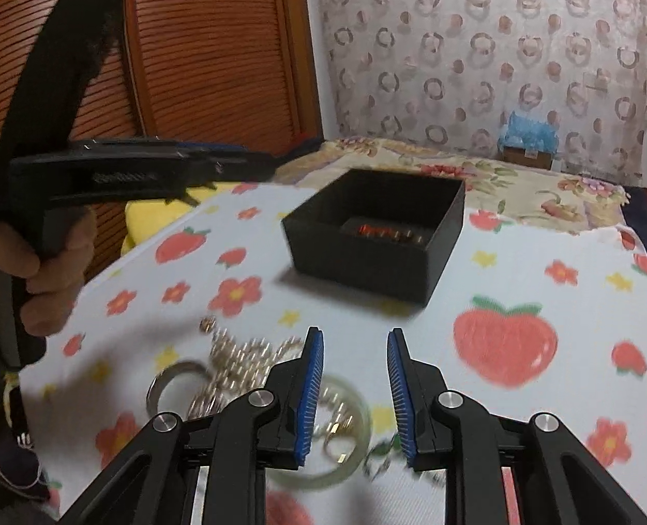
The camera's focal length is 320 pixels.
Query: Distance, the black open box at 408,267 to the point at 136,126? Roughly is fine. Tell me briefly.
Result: Estimated: 97 centimetres.
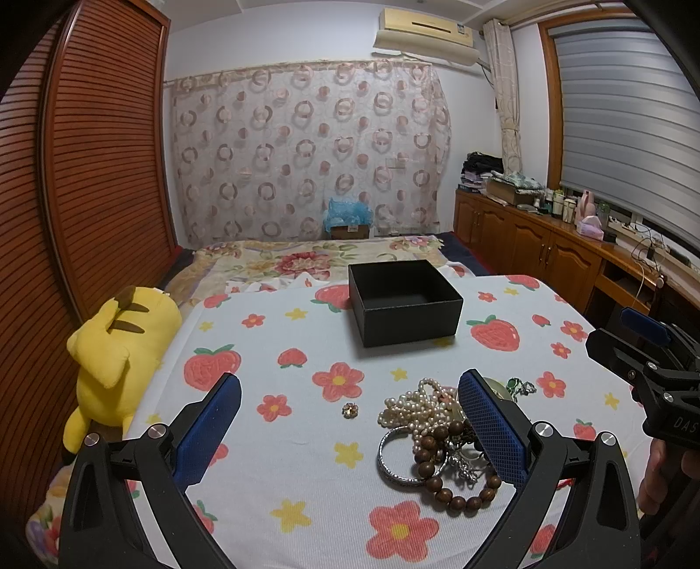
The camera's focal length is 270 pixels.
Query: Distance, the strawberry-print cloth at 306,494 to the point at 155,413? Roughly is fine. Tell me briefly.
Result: Estimated: 19 centimetres.
